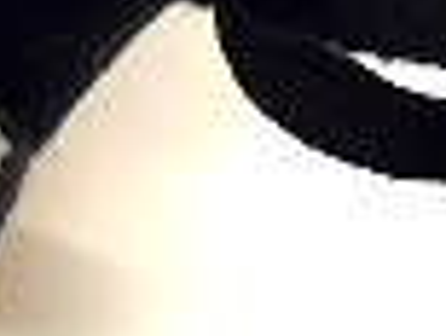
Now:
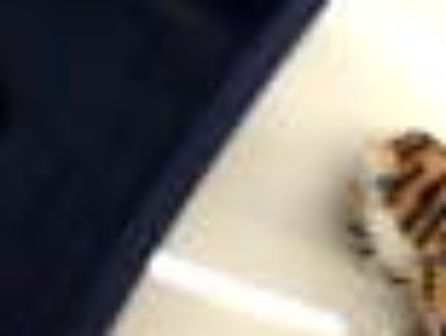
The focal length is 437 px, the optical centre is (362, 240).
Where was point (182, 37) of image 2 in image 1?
out of view
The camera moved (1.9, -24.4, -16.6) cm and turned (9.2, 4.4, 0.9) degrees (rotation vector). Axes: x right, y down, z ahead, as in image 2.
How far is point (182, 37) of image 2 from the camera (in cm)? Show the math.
In image 1: out of view, so can't triangulate
Depth ~ 21.2 cm
